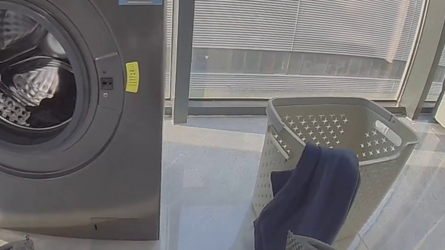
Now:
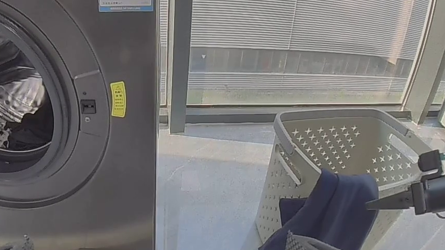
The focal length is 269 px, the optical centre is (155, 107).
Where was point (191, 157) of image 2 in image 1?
[193, 144]
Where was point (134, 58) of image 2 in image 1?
[143, 46]
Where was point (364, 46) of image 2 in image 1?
[364, 48]
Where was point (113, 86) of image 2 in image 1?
[128, 66]
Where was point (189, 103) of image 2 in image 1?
[192, 97]
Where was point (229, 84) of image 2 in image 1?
[229, 78]
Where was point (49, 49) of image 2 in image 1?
[75, 34]
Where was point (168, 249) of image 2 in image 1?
[171, 224]
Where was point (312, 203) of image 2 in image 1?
[298, 173]
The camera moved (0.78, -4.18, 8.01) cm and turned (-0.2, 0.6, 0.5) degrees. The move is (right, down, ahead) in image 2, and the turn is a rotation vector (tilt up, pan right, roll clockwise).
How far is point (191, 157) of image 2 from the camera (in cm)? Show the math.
In image 1: (193, 144)
Lens distortion: small
Without the rotation = (193, 144) rotated by (0.2, -0.6, -0.5) degrees = (190, 143)
Shift in y = 143 - 157 = -14 px
Pixels from centre = 143 - 107 = 36 px
Depth = (focal length * move down - pixels from centre * move ahead) / shift = (269 * (-4.18) - 36 * 8.01) / (-14) = (-1124.42 - 288.36) / (-14) = -1412.78 / (-14) = 100.9 cm
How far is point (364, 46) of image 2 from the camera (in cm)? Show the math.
In image 1: (364, 48)
Lens distortion: too large to triangulate
Depth by eye: about 118.3 cm
